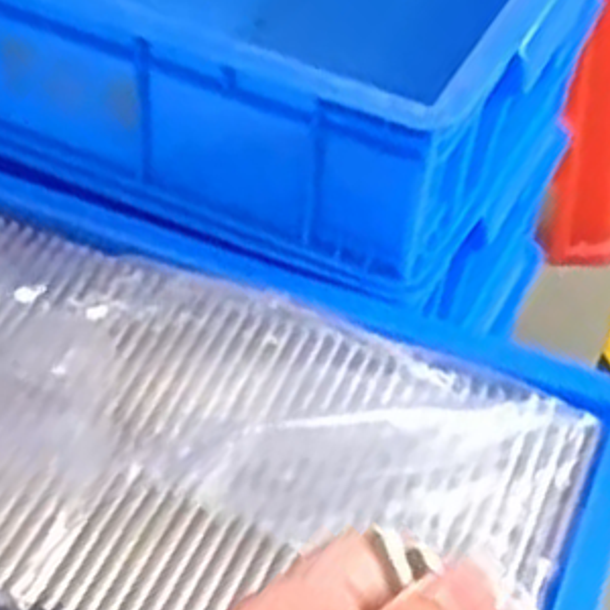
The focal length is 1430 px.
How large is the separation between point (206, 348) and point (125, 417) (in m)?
0.049

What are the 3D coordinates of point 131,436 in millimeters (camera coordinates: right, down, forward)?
(-78, 59, 642)

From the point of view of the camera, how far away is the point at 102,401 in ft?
2.100

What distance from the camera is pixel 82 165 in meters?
0.750

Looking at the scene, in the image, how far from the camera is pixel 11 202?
747 mm

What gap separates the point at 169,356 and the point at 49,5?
0.601ft

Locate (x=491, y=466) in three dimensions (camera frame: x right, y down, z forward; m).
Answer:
(0.080, 0.070, 0.624)

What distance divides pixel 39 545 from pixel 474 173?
0.909 ft

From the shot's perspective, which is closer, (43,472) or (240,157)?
(43,472)

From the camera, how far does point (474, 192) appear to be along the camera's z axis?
721 millimetres

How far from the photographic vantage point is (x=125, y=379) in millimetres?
648

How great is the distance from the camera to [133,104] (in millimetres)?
699

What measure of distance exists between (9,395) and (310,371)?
0.137 meters

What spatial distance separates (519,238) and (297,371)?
0.271m

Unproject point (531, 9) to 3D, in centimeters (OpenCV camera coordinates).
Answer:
(10.8, -14.2, 70.1)

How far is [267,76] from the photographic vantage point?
0.644 m

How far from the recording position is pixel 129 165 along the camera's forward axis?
0.728m

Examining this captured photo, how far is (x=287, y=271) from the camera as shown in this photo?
0.720 metres

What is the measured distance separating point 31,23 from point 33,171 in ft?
0.313
